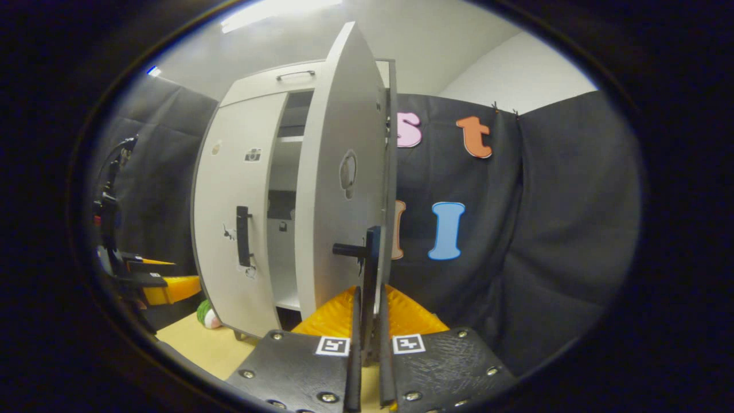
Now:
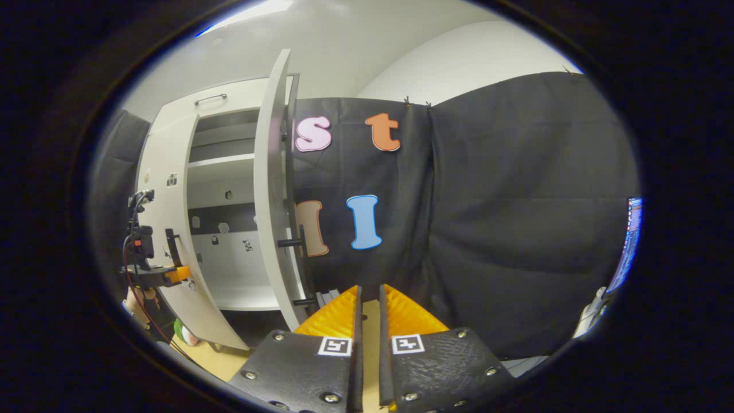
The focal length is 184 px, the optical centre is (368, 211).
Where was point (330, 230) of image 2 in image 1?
[410, 234]
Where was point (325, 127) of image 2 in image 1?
[415, 124]
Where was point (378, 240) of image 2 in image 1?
[457, 252]
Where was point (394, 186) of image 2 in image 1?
[484, 197]
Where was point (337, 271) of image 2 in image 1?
[406, 278]
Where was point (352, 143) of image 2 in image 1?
[442, 144]
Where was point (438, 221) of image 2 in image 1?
[520, 240]
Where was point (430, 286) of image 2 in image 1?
[491, 308]
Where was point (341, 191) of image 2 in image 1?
[428, 195]
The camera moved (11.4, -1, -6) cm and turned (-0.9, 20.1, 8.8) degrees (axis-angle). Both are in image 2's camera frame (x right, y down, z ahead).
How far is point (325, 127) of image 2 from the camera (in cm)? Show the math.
In image 1: (415, 124)
Lens distortion: too large to triangulate
Depth by eye ≈ 103.7 cm
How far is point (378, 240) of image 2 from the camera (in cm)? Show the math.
In image 1: (457, 252)
Lens distortion: too large to triangulate
Depth by eye ≈ 105.9 cm
